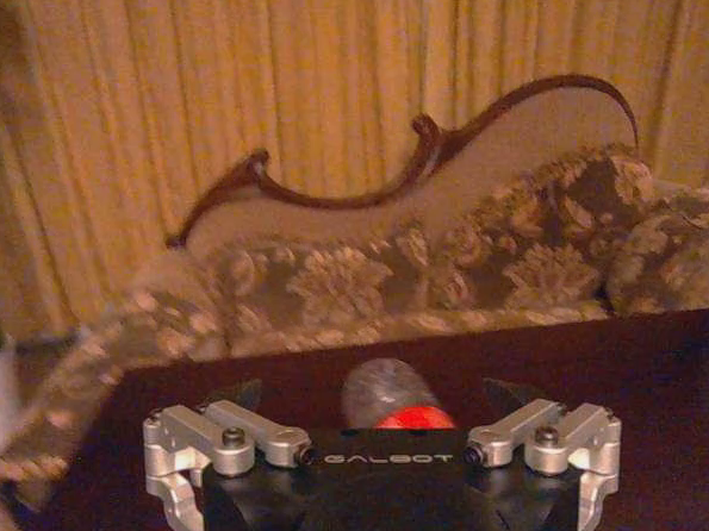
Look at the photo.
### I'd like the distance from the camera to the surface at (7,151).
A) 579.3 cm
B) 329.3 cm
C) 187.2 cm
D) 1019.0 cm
C) 187.2 cm

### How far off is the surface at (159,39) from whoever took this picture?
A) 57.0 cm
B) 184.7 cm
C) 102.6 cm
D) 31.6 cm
B) 184.7 cm

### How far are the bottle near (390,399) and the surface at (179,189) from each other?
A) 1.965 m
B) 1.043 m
A) 1.965 m

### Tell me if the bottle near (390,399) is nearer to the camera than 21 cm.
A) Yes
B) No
B) No

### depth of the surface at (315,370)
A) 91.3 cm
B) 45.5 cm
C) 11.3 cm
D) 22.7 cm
B) 45.5 cm

